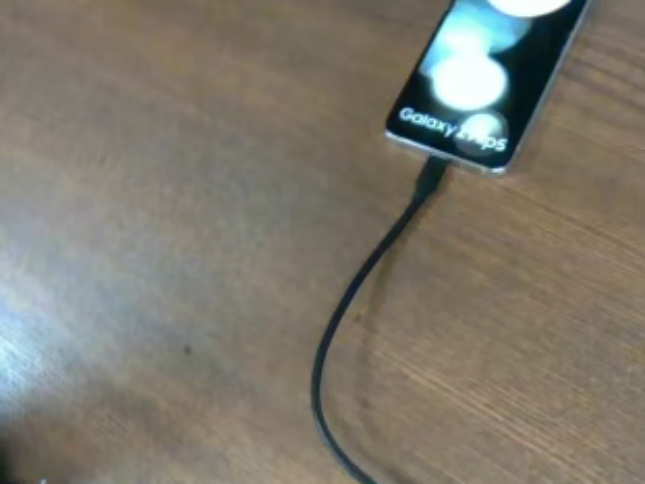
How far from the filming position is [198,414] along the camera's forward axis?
33.2cm

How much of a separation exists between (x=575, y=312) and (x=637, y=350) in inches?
1.24

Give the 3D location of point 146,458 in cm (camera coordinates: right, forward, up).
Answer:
(-8.5, 33.0, -10.5)

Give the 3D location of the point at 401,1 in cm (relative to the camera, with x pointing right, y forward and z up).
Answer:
(4.7, 39.4, 13.8)

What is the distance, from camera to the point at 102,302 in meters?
0.37

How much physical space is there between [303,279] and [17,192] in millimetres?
191

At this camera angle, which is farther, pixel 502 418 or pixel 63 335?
pixel 63 335

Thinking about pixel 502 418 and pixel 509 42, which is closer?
pixel 502 418

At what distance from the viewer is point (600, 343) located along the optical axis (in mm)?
290

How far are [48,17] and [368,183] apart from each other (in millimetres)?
258

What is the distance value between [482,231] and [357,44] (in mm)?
137

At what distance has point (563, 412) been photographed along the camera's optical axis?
0.28 meters

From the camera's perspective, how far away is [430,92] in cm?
35.9

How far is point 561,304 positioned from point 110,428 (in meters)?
0.23

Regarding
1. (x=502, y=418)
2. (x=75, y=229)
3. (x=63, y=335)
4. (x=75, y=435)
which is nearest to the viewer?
(x=502, y=418)

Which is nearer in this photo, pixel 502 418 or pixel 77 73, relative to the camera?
pixel 502 418

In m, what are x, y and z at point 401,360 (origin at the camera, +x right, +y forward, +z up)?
(0.038, 0.313, -0.056)

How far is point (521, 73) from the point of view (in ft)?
1.14

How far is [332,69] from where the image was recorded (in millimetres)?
389

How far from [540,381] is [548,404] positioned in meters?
0.01

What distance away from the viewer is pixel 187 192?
1.260 feet

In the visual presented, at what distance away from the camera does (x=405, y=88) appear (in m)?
0.36

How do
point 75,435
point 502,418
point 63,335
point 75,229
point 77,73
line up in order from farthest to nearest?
point 77,73 > point 75,229 > point 63,335 > point 75,435 > point 502,418
